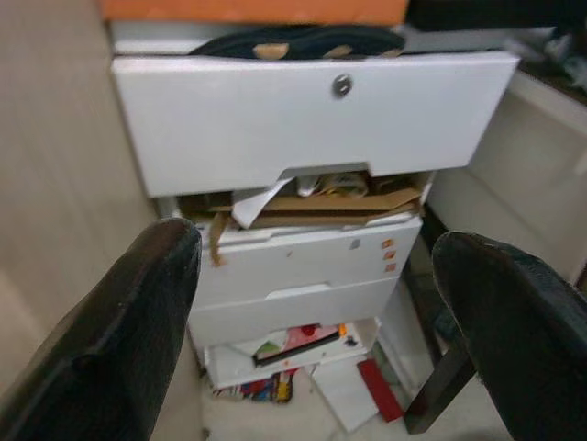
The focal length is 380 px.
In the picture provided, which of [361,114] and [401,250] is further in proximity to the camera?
[401,250]

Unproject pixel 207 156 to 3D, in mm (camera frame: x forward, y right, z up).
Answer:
(403, -97, 70)

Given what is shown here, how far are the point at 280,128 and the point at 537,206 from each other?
1.065 ft

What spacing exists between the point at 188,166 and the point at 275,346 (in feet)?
1.86

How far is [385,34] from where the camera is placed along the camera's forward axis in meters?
0.36

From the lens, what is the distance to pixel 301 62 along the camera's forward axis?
1.167 ft

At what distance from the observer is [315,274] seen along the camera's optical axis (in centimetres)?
64.2

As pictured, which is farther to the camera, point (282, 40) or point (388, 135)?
point (388, 135)

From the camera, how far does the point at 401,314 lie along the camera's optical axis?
952mm

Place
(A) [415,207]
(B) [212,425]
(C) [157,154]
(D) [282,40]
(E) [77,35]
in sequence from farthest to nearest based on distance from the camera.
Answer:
1. (B) [212,425]
2. (A) [415,207]
3. (C) [157,154]
4. (D) [282,40]
5. (E) [77,35]

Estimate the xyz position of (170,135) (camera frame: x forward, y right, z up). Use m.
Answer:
(0.376, -0.129, 0.087)

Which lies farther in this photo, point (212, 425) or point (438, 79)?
point (212, 425)

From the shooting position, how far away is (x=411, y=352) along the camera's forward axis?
0.89 meters

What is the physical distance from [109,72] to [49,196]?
158 millimetres

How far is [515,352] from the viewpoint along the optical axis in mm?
70

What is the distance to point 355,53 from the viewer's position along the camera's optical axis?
0.36 meters

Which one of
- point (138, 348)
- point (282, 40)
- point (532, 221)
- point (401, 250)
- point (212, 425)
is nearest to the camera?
point (138, 348)

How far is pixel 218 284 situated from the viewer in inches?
23.52

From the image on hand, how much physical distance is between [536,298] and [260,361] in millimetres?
834

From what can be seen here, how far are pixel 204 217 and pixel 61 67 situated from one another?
0.30 meters

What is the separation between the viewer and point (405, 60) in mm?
379

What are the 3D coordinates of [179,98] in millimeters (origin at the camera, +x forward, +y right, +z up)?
(351, -112, 116)

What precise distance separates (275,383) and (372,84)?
2.270 ft
